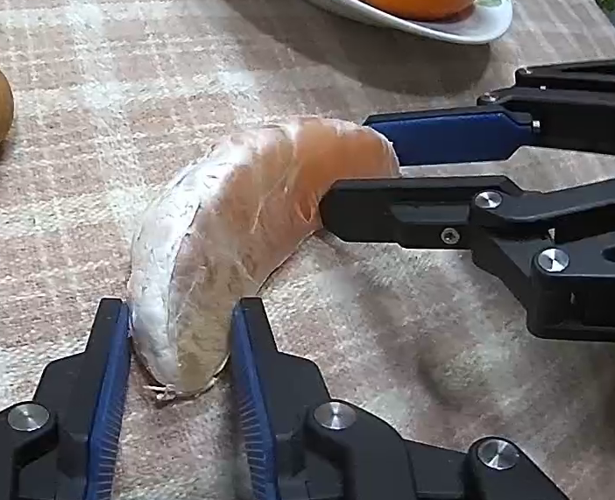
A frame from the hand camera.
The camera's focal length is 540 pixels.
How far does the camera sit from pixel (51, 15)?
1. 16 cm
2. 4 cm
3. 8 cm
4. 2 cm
1
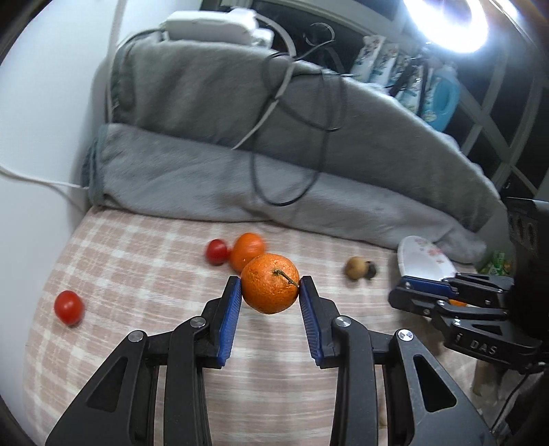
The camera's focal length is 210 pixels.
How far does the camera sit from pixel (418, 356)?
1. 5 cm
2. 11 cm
1
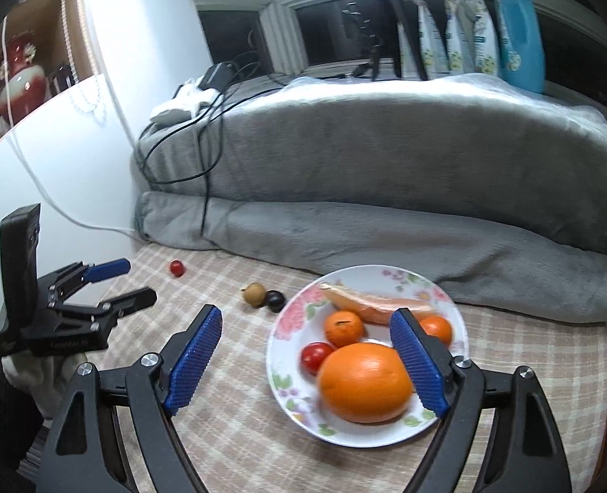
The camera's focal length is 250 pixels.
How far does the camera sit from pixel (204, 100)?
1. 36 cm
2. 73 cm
1
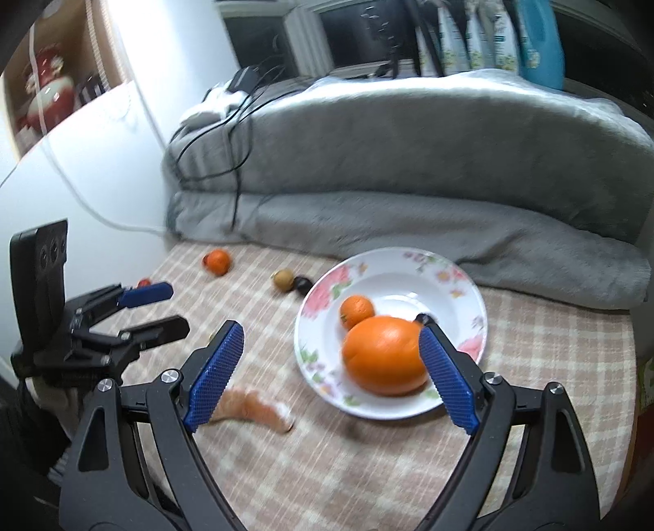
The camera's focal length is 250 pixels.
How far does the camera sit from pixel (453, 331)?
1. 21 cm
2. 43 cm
1
